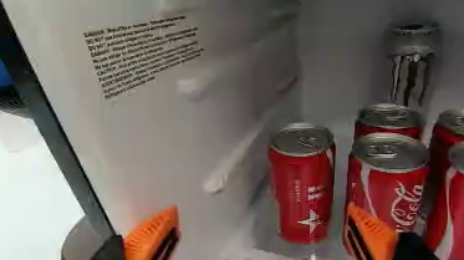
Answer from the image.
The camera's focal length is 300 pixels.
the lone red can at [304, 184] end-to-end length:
4.3 inches
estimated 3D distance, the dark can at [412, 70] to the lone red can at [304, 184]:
7.9 inches
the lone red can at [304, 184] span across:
2.0 inches
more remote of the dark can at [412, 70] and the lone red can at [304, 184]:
the dark can
